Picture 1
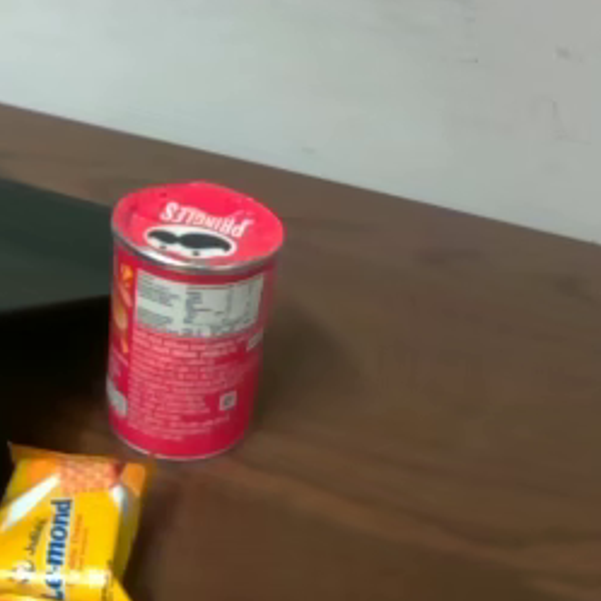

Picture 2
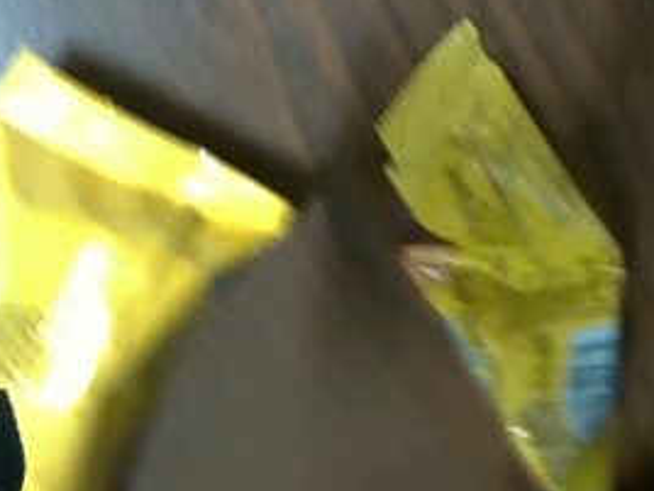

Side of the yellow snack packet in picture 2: right.
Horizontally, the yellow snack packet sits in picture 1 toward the left.
